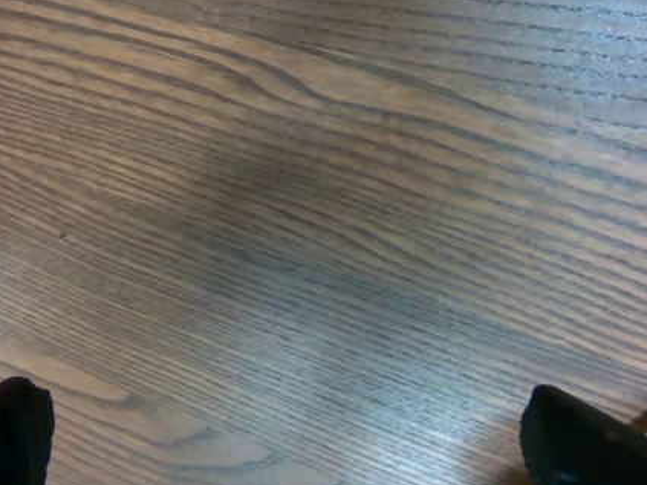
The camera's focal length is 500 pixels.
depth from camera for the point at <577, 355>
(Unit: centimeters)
17.6 cm

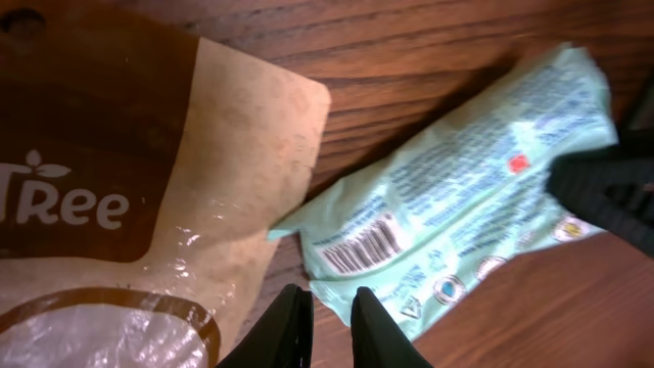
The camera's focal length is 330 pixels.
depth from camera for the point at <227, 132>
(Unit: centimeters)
9.6 cm

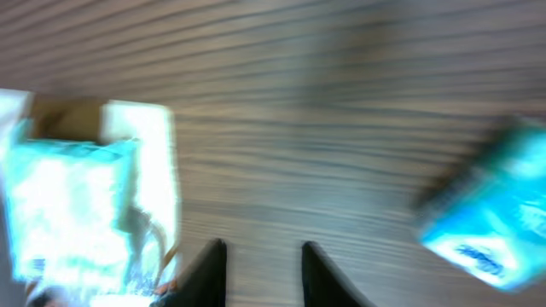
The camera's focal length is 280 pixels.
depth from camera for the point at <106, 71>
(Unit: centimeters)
17.6 cm

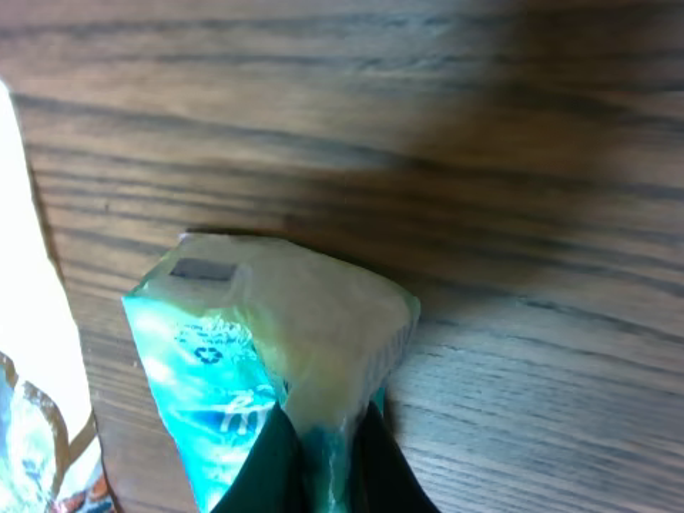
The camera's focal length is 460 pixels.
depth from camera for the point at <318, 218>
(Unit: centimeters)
8.6 cm

